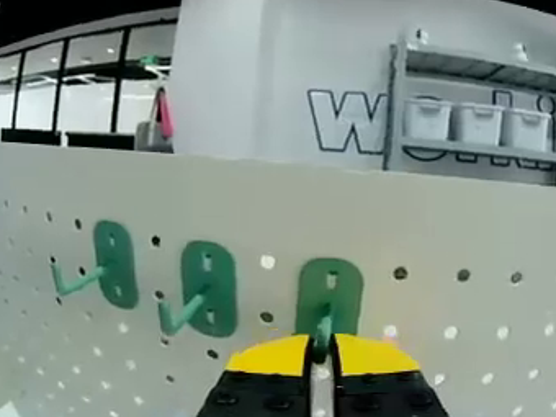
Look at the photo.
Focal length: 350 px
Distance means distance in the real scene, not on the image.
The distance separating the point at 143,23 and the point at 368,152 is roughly 276cm.
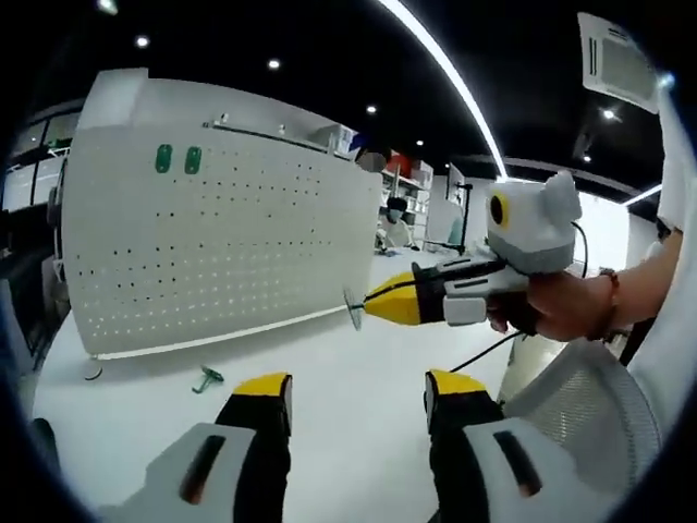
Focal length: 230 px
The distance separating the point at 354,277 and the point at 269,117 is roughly 289cm.
